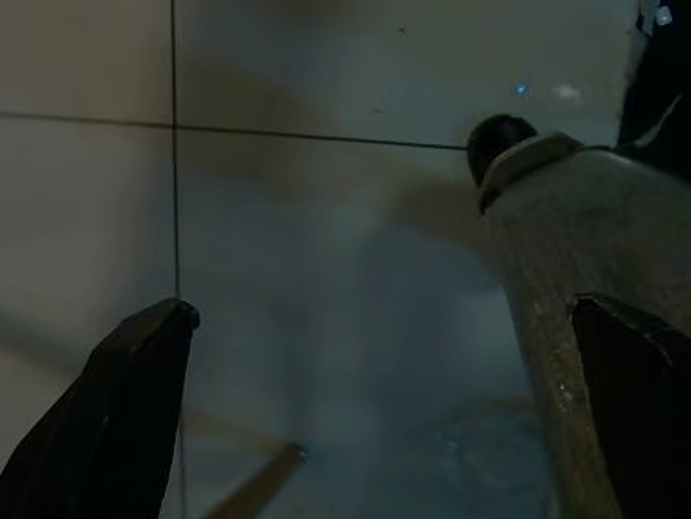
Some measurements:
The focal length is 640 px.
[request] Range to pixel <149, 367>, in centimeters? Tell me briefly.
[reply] I'd estimate 8.9 centimeters.
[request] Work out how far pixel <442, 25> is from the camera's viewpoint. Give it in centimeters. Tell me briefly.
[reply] I'd estimate 58.0 centimeters.
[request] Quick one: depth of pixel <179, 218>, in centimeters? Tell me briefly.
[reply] It's 68.0 centimeters away.
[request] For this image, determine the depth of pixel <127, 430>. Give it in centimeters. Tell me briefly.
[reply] 7.9 centimeters or so.
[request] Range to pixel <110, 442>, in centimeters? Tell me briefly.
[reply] Somewhere near 7.5 centimeters.
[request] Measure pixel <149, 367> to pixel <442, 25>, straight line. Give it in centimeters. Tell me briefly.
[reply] Looks like 55.5 centimeters.
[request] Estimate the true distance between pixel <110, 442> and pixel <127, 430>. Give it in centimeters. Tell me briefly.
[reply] My estimate is 0.4 centimeters.
